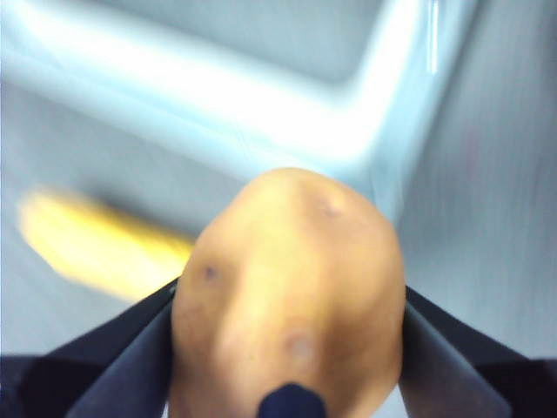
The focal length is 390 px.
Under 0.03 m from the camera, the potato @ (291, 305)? Nope
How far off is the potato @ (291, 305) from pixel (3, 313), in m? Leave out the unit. 0.283
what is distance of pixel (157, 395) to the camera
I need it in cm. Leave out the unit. 10.2
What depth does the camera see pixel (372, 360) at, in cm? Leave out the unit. 8.8
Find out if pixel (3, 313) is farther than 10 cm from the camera Yep
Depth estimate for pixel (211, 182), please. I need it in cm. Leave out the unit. 25.2
